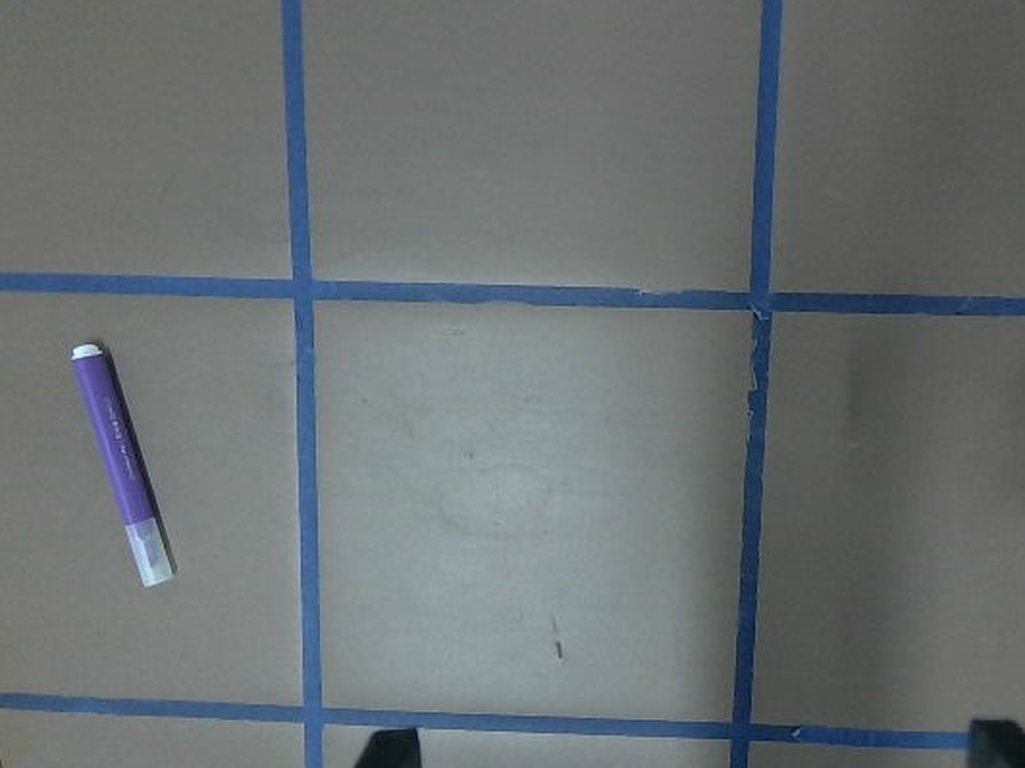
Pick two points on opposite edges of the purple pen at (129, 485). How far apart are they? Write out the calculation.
Physical span ~ 13.5 cm
Edge pixels: (84, 344), (160, 582)
Span in pixels = sqrt((160 - 84)**2 + (582 - 344)**2) = 250 px
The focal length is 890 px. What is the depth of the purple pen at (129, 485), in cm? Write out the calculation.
Depth = focal length * physical span / span in pixels = 890 * 13.5 / 250 = 48.1 cm
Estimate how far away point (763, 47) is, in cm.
44.4
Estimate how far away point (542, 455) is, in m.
0.48
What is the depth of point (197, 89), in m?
0.46
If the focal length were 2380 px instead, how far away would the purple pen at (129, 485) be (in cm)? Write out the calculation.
Depth = focal length * physical span / span in pixels = 2380 * 13.5 / 250 = 128.5 cm
